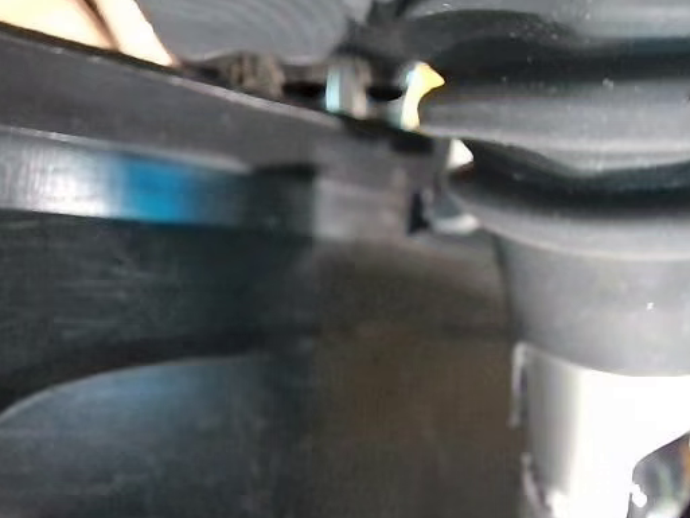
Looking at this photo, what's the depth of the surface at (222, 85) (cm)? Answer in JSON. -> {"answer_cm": 10.9}
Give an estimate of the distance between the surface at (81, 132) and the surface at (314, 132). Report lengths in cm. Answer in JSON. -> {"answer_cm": 6.0}
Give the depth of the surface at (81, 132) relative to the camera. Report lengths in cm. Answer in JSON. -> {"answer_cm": 10.2}
